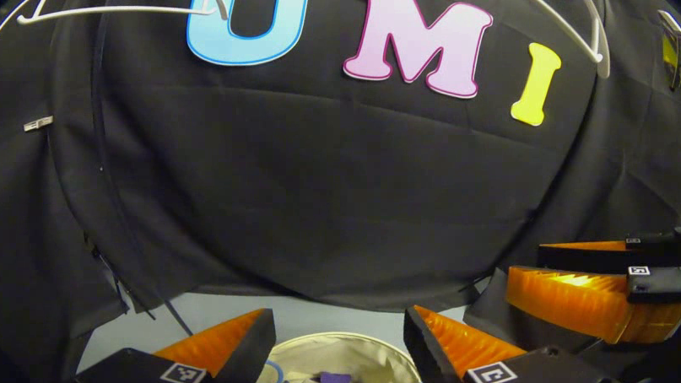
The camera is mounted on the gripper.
**How far does the surface at (x=144, y=98) sit from the surface at (x=374, y=228)?**
approx 68.6 cm

**the depth at the surface at (x=562, y=229)?**
57.8 cm.

**Distance of the surface at (x=374, y=228) from the lens?**
It's roughly 69.5 cm from the lens.

**dist the surface at (x=263, y=196) to the surface at (x=247, y=140)?**
~16.1 cm

**What's the distance to the surface at (x=240, y=337) from the camera position?**
11.3 cm from the camera.

**Depth estimate for the surface at (x=451, y=328), please.**
Roughly 11.6 cm.

**Guess how far the surface at (x=247, y=140) is from the lens.**
I'd say 55.2 cm.

**Is the surface at (x=263, y=196) nearer than 30 cm to the camera or not? Yes or no?**
No

